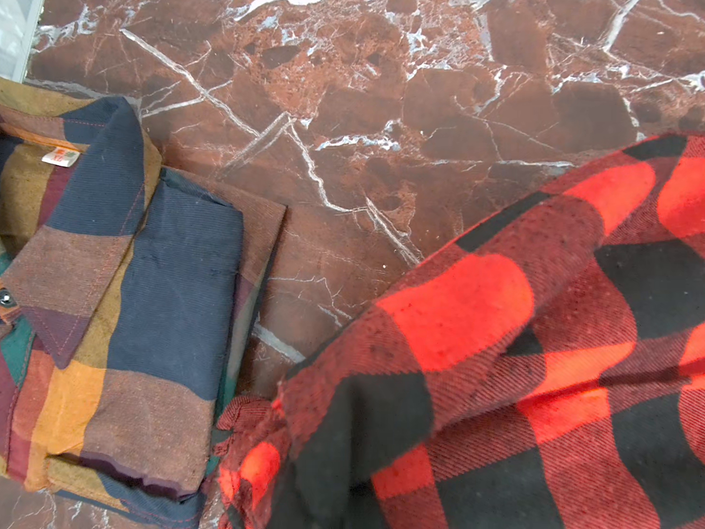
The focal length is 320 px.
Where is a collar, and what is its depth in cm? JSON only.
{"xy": [56, 278], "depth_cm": 19.6}
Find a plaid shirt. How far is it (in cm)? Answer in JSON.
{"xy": [60, 306], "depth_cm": 19.8}
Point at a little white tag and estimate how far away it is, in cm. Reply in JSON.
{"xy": [63, 158], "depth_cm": 21.8}
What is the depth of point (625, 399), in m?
0.154
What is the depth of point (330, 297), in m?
0.207
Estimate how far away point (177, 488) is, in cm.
18.7
